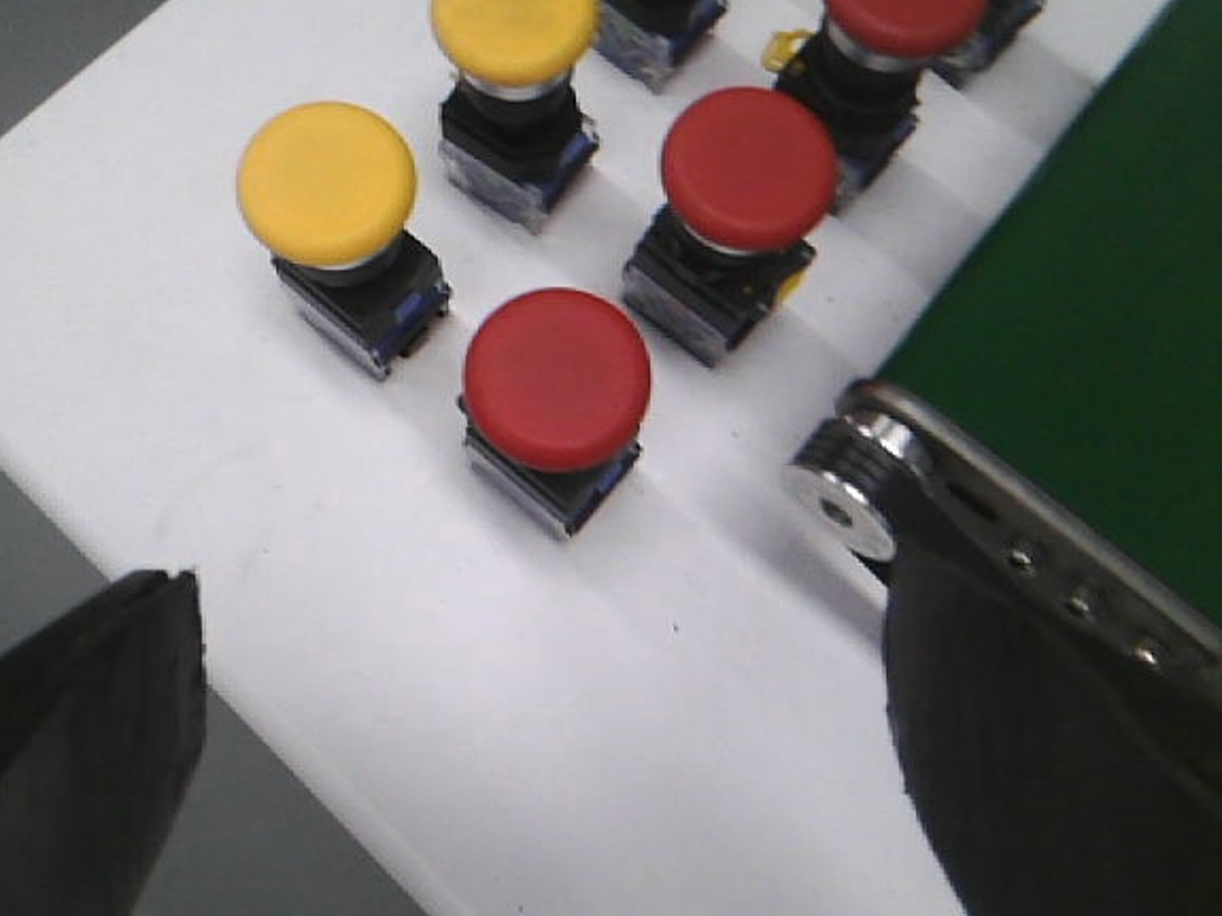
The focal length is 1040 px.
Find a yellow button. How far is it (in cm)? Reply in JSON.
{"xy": [515, 9], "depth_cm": 23.6}
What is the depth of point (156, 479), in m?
0.277
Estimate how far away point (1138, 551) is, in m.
0.204
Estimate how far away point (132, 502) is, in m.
0.275
